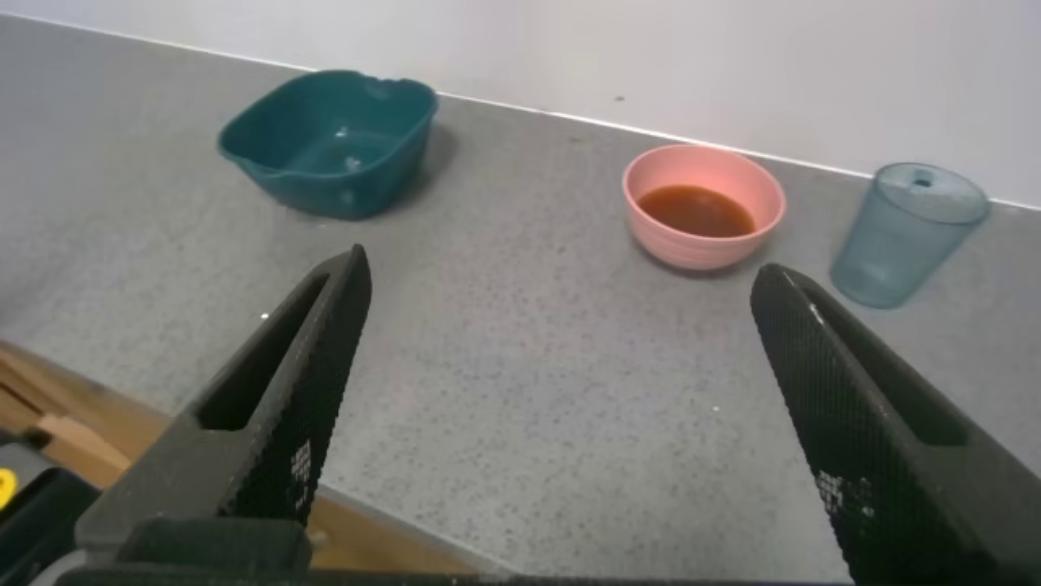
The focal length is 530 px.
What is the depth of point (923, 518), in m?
0.071
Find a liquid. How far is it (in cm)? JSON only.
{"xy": [700, 207], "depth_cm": 55.3}
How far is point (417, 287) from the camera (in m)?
0.519
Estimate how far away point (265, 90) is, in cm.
79.7
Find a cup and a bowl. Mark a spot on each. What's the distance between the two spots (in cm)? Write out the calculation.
Cup: at (906, 233), depth ~ 42.2 cm
Bowl: at (701, 241), depth ~ 44.9 cm
Difference in the image plane ~ 15.7 cm
Depth difference = 44.9 - 42.2 = 2.7 cm
Total distance = sqrt(difference in the image plane**2 + depth difference**2) = sqrt(15.7**2 + 2.7**2) = 15.9 cm
